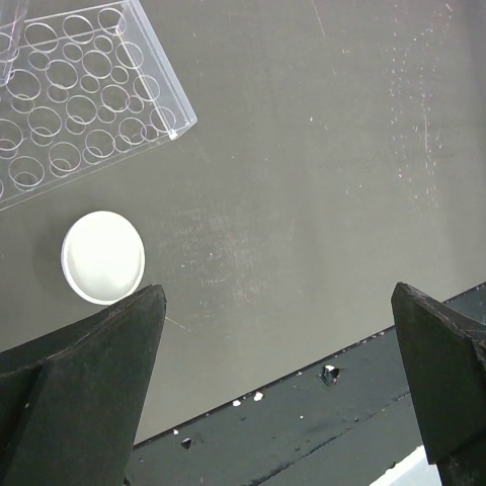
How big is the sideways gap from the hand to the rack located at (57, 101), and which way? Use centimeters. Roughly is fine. Left: 13 centimetres
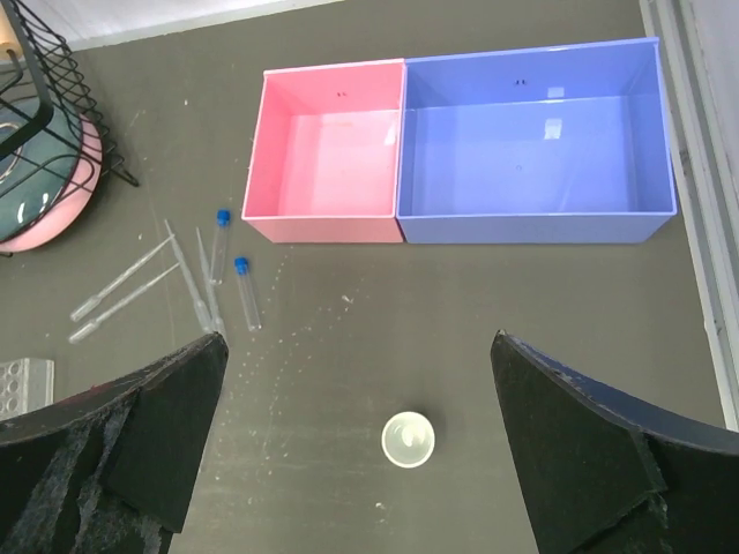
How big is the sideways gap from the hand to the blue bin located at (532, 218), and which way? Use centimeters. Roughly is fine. Right: 14 centimetres
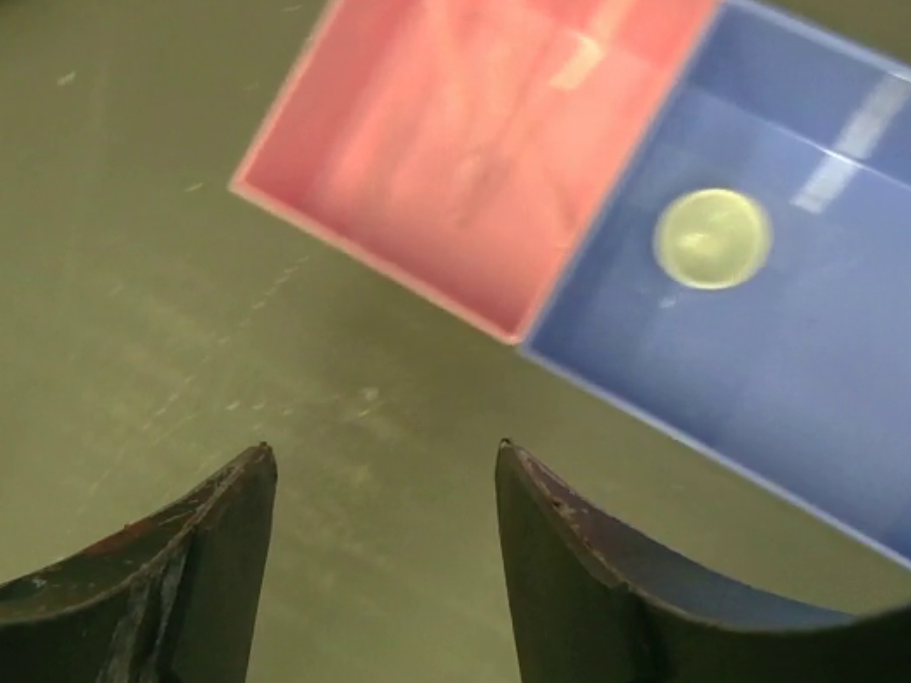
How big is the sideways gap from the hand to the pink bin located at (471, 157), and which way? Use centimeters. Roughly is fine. Right: 4 centimetres
